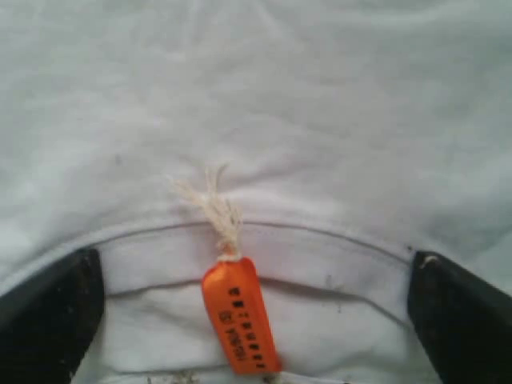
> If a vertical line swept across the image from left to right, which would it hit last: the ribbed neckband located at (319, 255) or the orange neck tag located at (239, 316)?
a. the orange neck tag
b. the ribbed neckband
b
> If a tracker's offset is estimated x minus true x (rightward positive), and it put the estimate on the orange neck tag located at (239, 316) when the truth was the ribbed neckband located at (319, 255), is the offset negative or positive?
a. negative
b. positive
a
